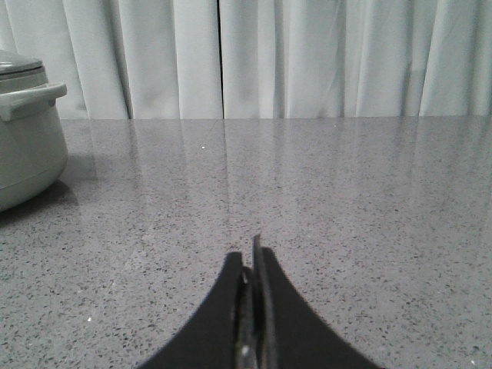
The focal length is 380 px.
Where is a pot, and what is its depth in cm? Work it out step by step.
Location: (27, 137)
Edges: (34, 58), (34, 196)
Span in pixels = 196 - 58 = 138 px
Real span ≈ 14.4 cm
Depth = focal length * real span / span in pixels = 380 * 14.4 / 138 = 39.7 cm
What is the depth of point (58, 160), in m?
0.42
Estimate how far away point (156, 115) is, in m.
0.79
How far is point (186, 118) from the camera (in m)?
0.79
